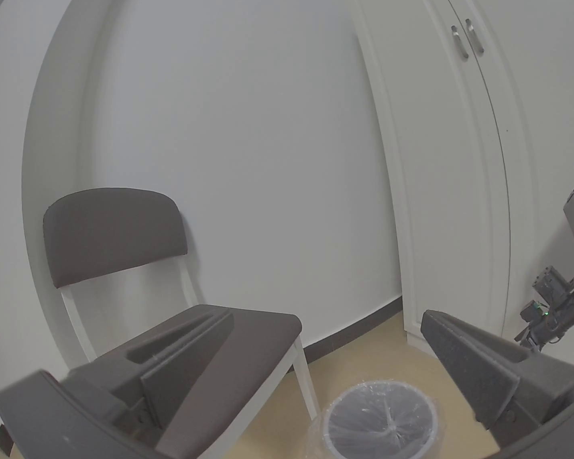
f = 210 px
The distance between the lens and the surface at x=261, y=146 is 0.713 m.
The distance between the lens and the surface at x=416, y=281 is 0.653 m.
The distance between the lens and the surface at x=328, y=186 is 0.814 m.
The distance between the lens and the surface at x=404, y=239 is 0.662 m.
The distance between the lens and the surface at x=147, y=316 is 0.619 m.
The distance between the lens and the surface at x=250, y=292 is 0.743 m.
